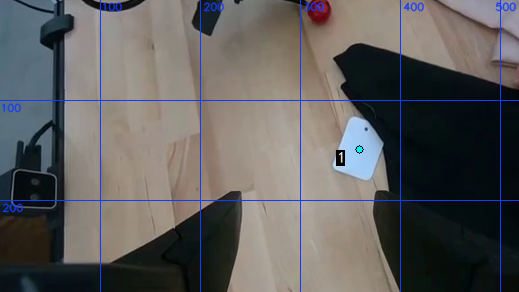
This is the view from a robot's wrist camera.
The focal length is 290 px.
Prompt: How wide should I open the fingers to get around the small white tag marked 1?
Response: Somewhere near 0.04 meters.

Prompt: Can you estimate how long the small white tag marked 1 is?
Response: close to 0.05 meters

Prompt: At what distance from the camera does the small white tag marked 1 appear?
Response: 0.26 meters or so.

